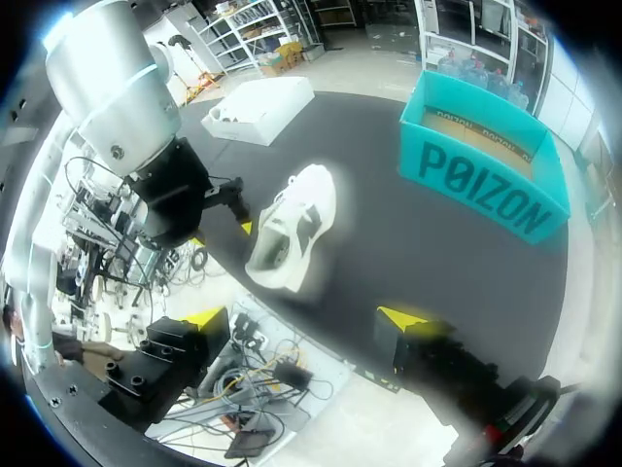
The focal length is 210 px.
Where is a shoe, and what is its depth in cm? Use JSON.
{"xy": [293, 229], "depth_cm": 35.2}
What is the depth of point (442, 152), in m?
0.284
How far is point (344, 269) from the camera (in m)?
0.394
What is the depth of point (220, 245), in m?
0.521
